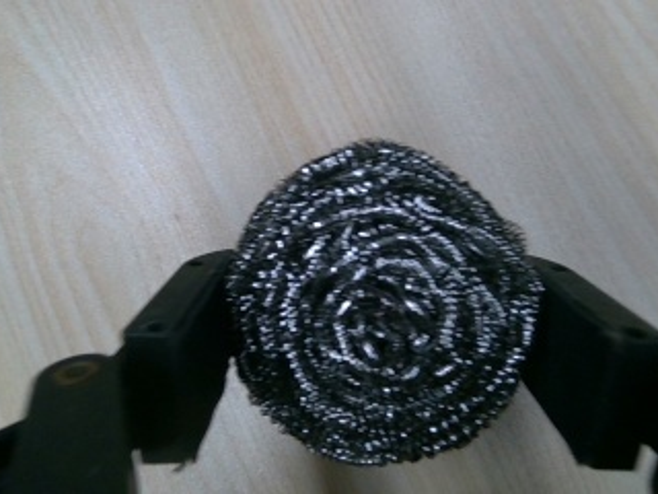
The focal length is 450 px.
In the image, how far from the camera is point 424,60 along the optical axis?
0.114 m

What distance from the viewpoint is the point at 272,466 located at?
11.3 centimetres

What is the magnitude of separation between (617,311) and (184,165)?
0.100 metres

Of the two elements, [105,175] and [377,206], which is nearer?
[377,206]

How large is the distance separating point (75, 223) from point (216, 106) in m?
0.049

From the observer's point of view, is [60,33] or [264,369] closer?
[264,369]

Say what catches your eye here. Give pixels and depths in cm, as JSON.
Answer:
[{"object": "steel wool scourer", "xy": [385, 309], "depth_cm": 6.3}]

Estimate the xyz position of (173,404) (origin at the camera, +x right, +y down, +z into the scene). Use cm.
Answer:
(-2.2, 2.2, 6.2)

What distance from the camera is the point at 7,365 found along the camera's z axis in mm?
117

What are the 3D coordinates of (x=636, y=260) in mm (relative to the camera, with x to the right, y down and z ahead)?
(76, 3, 110)

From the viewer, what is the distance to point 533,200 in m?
0.112

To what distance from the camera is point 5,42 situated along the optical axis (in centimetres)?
12.0

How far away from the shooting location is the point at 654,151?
110 mm

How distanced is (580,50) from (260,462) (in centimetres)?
13.2

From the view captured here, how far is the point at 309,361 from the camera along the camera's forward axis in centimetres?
6.5

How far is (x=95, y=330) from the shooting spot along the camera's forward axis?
116mm

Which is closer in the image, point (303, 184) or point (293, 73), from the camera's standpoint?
point (303, 184)

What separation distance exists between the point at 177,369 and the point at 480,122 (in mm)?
92
